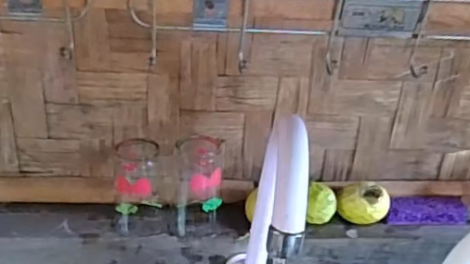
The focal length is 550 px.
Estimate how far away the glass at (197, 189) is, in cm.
62.9
